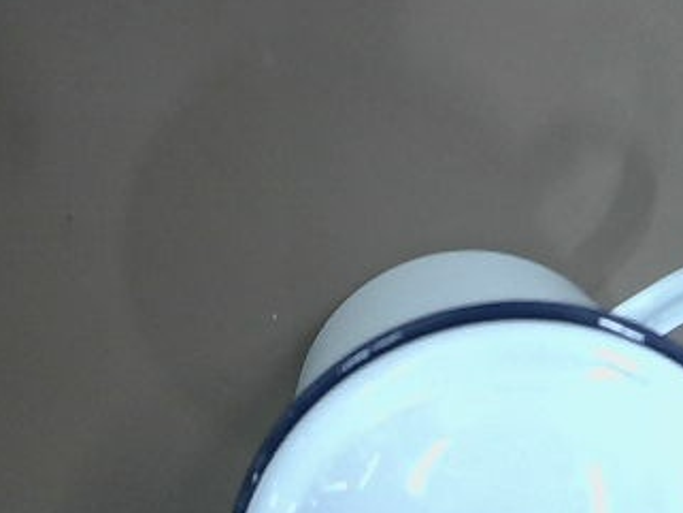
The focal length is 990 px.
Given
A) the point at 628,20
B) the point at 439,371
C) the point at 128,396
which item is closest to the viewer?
the point at 439,371

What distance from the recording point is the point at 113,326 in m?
0.28

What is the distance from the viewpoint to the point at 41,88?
0.28 m

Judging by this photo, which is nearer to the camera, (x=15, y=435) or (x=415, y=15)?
(x=415, y=15)

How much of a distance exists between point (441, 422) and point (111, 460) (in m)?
0.14

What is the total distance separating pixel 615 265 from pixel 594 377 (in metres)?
0.11

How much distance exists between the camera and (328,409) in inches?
7.15

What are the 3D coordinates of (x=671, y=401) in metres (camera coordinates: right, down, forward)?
(0.059, 0.026, 0.176)

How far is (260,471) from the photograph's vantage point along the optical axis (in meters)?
0.19

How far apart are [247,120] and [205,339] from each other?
6.3cm

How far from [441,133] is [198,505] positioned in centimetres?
12.7

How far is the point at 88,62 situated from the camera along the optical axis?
27.3 cm

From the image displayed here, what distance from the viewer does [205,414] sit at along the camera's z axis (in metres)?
0.29

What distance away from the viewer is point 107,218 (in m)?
0.28

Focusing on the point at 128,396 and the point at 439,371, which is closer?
the point at 439,371

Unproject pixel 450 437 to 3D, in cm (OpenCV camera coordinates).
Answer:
(1.9, 3.2, 17.8)

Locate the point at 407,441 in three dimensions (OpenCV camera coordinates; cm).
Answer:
(1.2, 3.3, 17.9)

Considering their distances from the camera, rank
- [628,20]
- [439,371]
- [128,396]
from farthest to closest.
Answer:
[128,396] > [628,20] > [439,371]

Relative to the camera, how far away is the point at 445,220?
277mm

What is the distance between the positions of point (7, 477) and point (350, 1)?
166 millimetres

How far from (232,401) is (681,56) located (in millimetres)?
159

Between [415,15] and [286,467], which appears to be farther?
[415,15]

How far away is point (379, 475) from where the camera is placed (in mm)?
180
